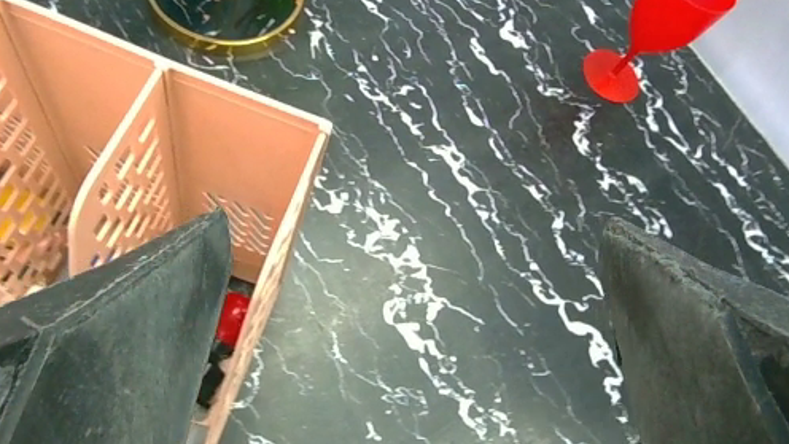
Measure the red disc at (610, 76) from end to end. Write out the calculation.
Actual span ≈ 7.3 cm
Edges: (597, 49), (623, 102)
Apparent span = √((623 − 597)² + (102 − 49)²) = 59 px
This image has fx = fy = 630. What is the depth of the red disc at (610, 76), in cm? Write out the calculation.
Distance from the camera = focal length × actual span / apparent span = 630 × 7.3 / 59 = 77.9 cm
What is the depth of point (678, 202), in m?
0.685
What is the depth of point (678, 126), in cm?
73.8
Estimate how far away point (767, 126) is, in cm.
77.6
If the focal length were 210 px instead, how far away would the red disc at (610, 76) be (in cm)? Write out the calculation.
Distance from the camera = focal length × actual span / apparent span = 210 × 7.3 / 59 = 26.0 cm
